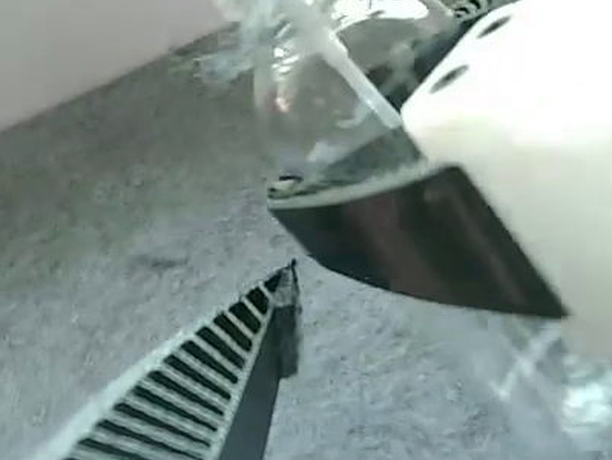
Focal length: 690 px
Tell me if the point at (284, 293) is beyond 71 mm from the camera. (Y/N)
Y
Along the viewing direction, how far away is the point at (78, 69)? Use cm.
It's about 48.8 cm away.
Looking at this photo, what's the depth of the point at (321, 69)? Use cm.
11.0 cm or so.
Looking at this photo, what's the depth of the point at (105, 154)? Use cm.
43.6 cm from the camera.
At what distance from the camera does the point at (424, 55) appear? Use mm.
It's 108 mm away.
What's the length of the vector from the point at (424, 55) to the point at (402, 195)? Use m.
I'd say 0.034 m.
